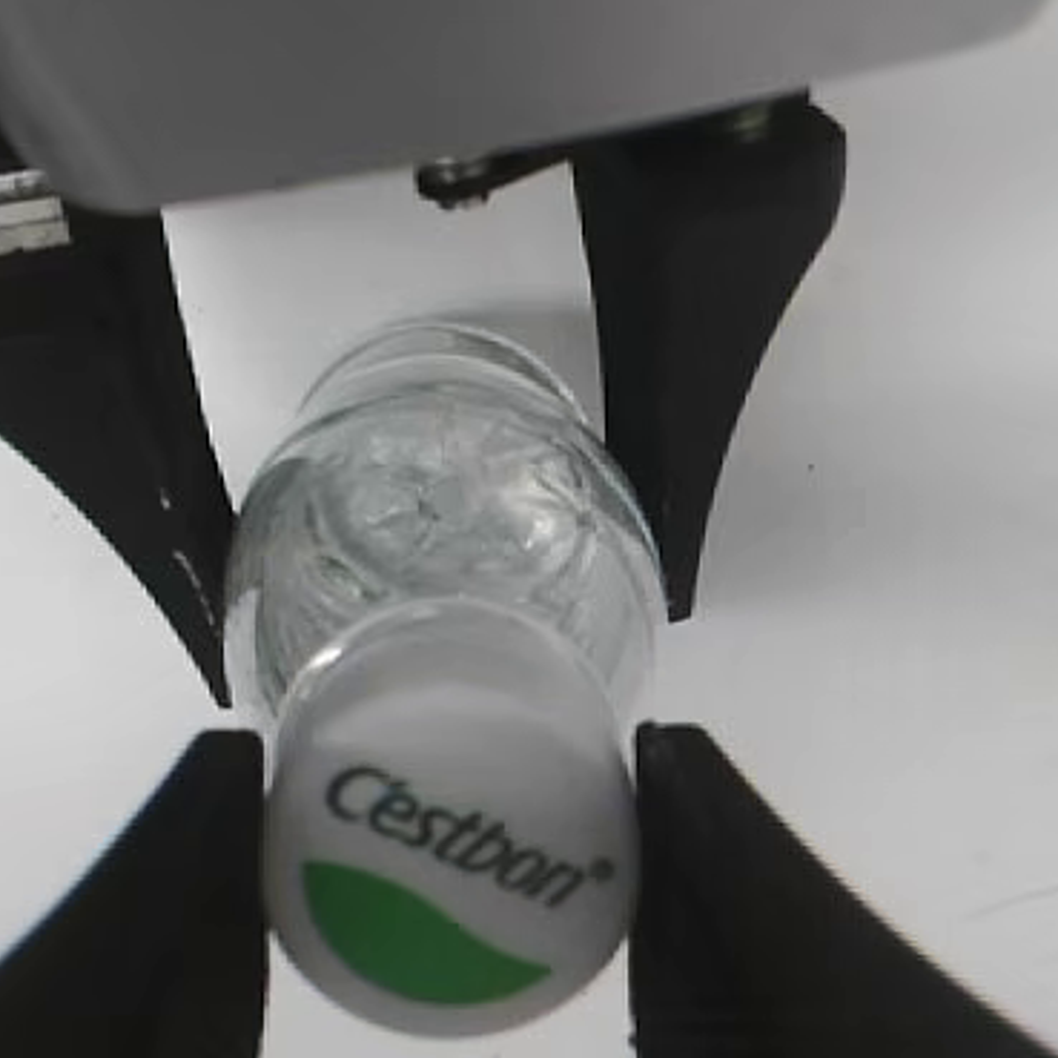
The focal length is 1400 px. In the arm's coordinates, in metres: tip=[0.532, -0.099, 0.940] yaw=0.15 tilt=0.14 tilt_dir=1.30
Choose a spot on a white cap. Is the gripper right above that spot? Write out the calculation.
White cap: pixel (445, 864)
Spot straight below the gripper: (451, 844)
Offset right in the image ≈ -0.001 m
Offset up in the image ≈ 0.005 m
Image right, in the arm's axes = (cos(yaw), sin(yaw)) = (cos(0.15), sin(0.15)) = (0.989, 0.149)
Image up, in the arm's axes = (-sin(yaw), cos(yaw)) = (-0.149, 0.989)
Move = offset right × image right + offset up × image up = -0.001 × (0.989, 0.149) + 0.005 × (-0.149, 0.989) = (-0.002, 0.005) m
Target = tip + move = (0.532, -0.099) + (-0.002, 0.005) = (0.530, -0.094) m
Length of the move = √((-0.002)² + 0.005²) = 0.005 m
Lined up (within 0.02 m)? 0.005 < 0.02, so yes
